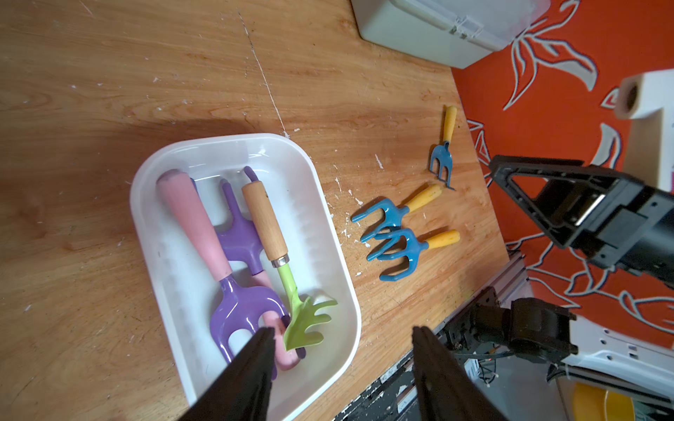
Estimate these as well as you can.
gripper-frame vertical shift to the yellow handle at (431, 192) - Down 10.0 cm.
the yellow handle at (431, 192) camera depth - 45.8 cm.
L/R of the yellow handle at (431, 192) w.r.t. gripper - Right.
